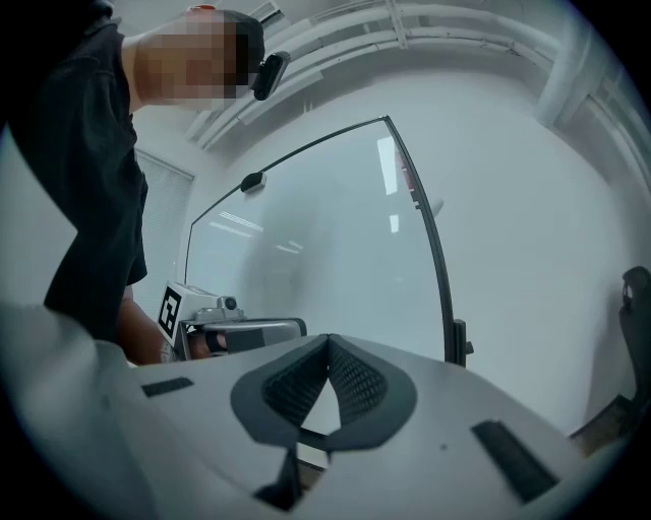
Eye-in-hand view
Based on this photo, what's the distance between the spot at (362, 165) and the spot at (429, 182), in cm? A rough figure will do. 28
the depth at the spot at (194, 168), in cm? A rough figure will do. 113
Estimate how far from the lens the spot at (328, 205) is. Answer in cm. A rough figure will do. 39
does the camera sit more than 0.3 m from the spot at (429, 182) Yes
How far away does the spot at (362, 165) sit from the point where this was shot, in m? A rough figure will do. 0.37
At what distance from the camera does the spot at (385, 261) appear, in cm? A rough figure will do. 31
